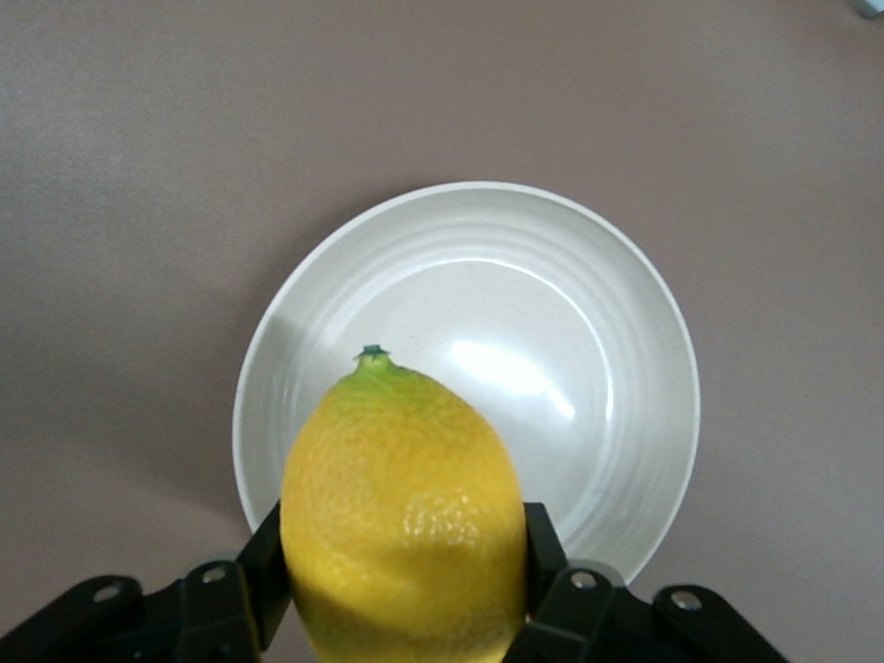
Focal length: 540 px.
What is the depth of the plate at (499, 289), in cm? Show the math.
Actual span ≈ 18.9 cm
Edges: (253, 338), (698, 400)
Span in the image = √((698 - 253)² + (400 - 338)²) = 449 px
Distance from the camera = focal length × actual span / span in the image = 540 × 18.9 / 449 = 22.7 cm
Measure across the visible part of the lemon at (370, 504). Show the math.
Actual span ≈ 5.7 cm
Edges: (281, 504), (521, 504)
Span in the image = 521 - 281 = 240 px
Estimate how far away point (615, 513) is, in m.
0.246
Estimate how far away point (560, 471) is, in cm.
24.6
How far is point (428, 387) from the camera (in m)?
0.135
